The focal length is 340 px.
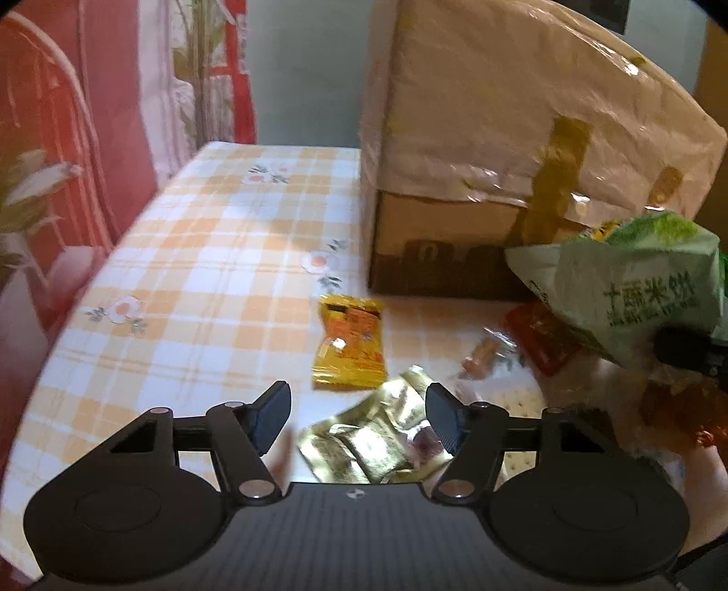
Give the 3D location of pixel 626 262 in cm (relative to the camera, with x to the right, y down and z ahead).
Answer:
(12.4, -2.2, 11.9)

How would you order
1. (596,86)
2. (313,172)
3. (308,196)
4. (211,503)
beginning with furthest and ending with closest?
(313,172)
(308,196)
(596,86)
(211,503)

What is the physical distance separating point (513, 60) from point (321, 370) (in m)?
0.203

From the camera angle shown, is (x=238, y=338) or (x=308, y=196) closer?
(x=238, y=338)

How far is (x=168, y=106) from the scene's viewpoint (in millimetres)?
366

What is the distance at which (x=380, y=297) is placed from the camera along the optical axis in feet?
0.819

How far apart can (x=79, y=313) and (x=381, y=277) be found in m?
0.251

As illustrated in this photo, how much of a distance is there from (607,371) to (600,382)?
1.5cm

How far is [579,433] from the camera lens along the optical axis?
0.232 feet

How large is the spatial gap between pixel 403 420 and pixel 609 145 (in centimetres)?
21.4

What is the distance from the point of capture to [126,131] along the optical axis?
0.292 m

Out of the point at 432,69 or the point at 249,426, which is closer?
the point at 249,426

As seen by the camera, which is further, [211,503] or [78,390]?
[78,390]

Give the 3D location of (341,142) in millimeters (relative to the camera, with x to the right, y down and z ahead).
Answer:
(-61, -700, 1299)

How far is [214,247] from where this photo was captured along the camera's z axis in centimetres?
27.7

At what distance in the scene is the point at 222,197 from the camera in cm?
33.8

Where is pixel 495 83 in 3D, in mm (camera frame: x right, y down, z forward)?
(71, -116, 135)

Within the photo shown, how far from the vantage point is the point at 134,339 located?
205 millimetres

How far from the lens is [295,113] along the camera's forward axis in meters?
1.057

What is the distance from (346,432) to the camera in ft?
0.582

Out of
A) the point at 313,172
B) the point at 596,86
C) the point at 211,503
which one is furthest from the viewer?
the point at 313,172

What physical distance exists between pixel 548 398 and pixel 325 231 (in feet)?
0.750
